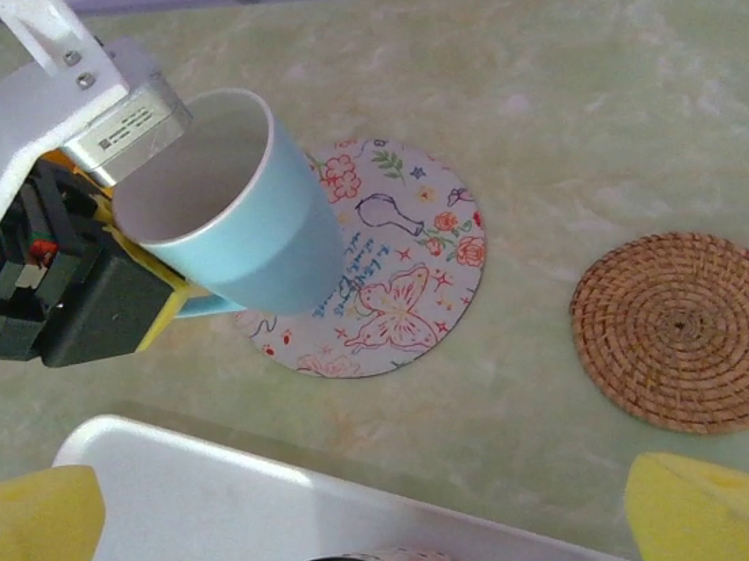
How far is the cup from the closed-fingertip point along each camera axis (x forward, y left, z up)? Report x, y, z in cm, measured from the fingertips.
11.5, 4.5, 6.3
